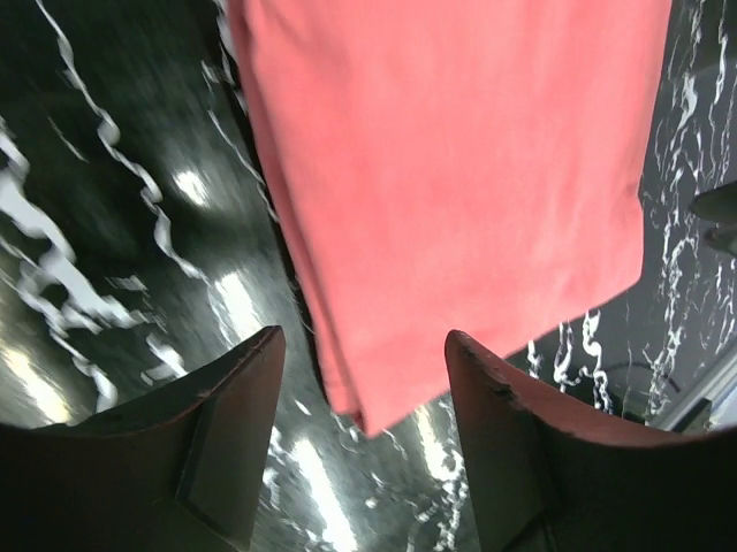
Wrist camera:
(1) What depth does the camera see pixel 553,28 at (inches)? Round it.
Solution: About 8 inches.
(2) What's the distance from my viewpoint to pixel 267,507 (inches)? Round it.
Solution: About 9 inches.
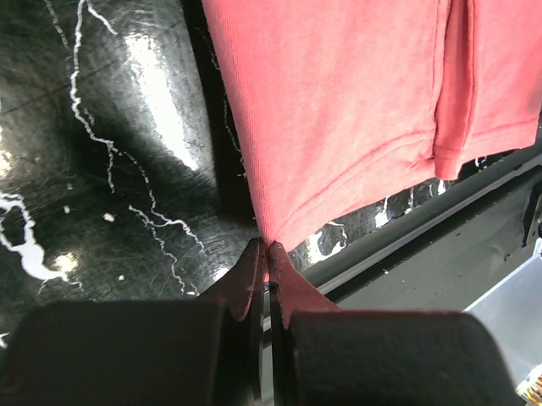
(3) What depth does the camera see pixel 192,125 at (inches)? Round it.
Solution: About 5 inches.
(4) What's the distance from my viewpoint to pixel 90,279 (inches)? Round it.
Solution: About 5 inches.
